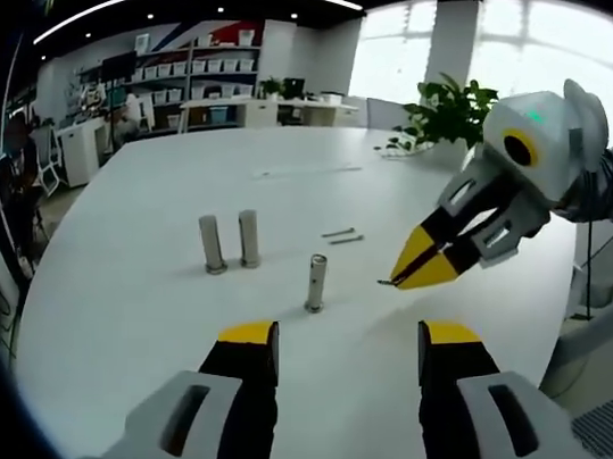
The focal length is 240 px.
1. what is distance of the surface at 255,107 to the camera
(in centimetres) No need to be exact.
About 253 cm.
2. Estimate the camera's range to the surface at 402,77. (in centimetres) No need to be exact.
It's roughly 275 cm from the lens.
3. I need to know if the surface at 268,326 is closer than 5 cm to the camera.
no
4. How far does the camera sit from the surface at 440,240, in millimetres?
160 mm or so.
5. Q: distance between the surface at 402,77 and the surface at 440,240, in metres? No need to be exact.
Around 3.60 m.
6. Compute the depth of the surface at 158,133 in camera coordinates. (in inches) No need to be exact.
Close to 140 in.
